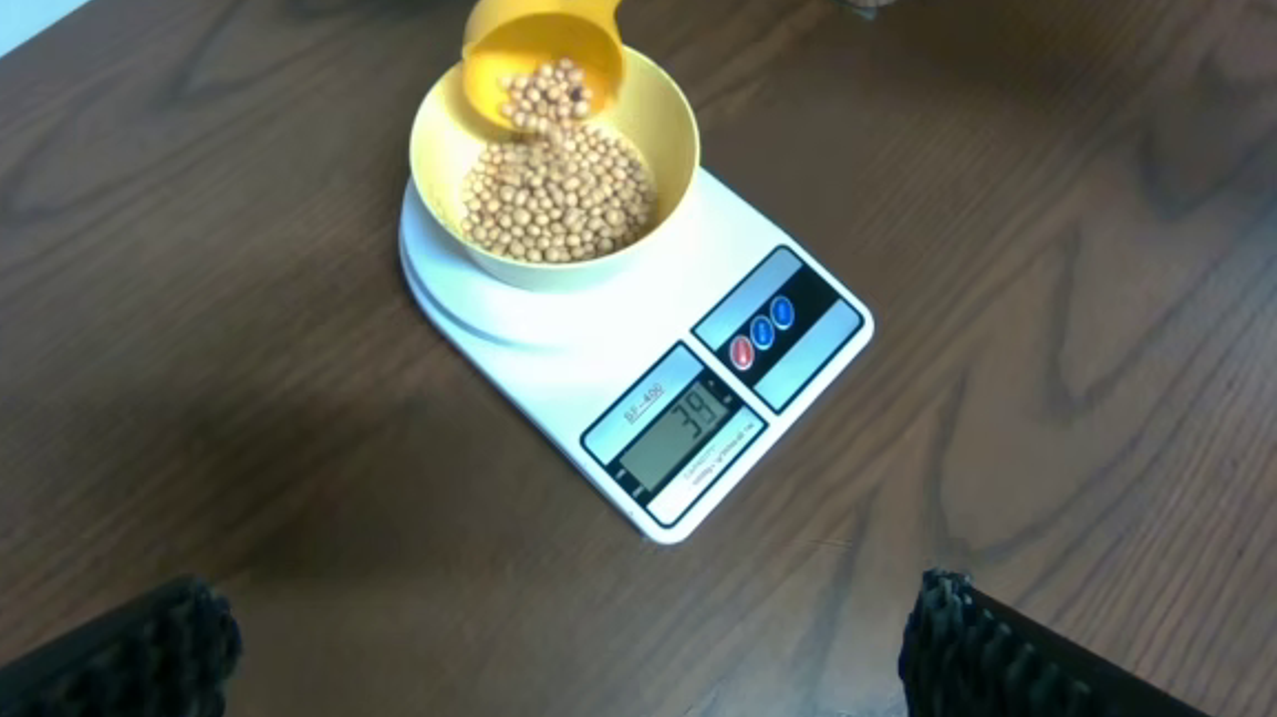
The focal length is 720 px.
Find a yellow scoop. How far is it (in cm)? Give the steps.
Position in the image: (541, 16)
Opposite edges: (463, 49), (623, 49)
Size in pixels = 623 - 463 = 160 px
True size ≈ 6.1 cm
Depth = focal length × true size / size in pixels = 720 × 6.1 / 160 = 27.4 cm
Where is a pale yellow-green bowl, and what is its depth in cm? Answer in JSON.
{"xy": [649, 116], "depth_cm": 31.9}
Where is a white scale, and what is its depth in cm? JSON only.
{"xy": [665, 368], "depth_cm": 32.3}
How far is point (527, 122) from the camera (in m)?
0.302
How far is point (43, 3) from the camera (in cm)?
42.6
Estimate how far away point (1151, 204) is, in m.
0.380
